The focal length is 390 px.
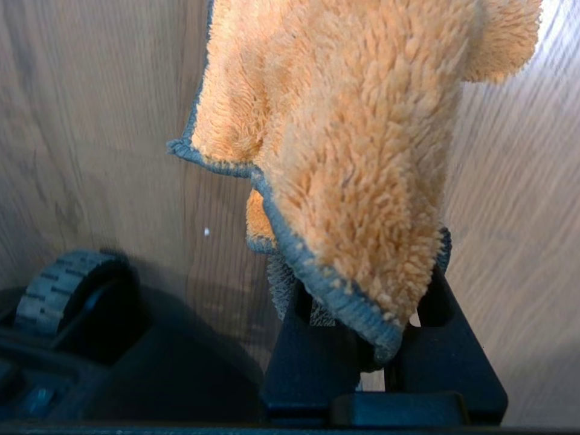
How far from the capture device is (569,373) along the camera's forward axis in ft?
1.491

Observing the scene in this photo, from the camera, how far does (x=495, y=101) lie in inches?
12.95

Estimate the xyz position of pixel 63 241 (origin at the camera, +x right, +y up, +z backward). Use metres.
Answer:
(-0.303, -0.033, -0.549)

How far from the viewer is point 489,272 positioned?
412 mm

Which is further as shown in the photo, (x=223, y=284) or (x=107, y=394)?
(x=223, y=284)

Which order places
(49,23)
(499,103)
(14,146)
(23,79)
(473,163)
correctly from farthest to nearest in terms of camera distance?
1. (14,146)
2. (23,79)
3. (49,23)
4. (473,163)
5. (499,103)

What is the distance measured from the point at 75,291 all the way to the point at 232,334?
20.8 cm

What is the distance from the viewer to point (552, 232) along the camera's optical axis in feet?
1.225

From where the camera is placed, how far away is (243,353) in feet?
1.880

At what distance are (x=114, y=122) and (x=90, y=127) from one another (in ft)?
0.104

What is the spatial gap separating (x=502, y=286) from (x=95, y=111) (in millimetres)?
489

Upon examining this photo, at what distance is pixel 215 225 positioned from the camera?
1.546 feet

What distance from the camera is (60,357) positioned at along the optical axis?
0.376m

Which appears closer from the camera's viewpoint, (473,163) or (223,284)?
(473,163)

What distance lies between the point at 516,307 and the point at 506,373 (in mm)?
114

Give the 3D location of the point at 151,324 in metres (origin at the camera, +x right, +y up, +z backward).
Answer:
(-0.201, -0.156, -0.587)

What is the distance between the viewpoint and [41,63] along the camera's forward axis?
0.424 metres

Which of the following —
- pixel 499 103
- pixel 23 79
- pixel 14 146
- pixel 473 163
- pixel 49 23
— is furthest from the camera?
pixel 14 146

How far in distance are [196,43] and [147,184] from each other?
175mm

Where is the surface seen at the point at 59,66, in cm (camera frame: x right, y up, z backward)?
(-23.8, 15.6, -42.1)

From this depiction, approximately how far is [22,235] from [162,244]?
0.698ft

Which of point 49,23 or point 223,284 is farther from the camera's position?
point 223,284

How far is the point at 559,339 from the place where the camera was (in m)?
0.434
